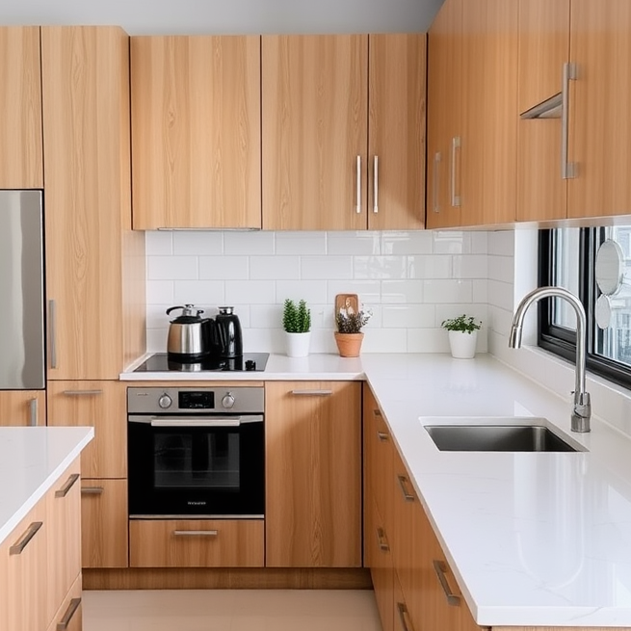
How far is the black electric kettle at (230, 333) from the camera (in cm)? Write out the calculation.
Endpoints: (225, 306), (229, 360)
Real size ≈ 23.5 cm
Size in the image = √((229 - 225)² + (360 - 306)²) = 54 px
Focal length ≈ 960 px
Depth = focal length · real size / size in the image = 960 · 23.5 / 54 = 417.8 cm
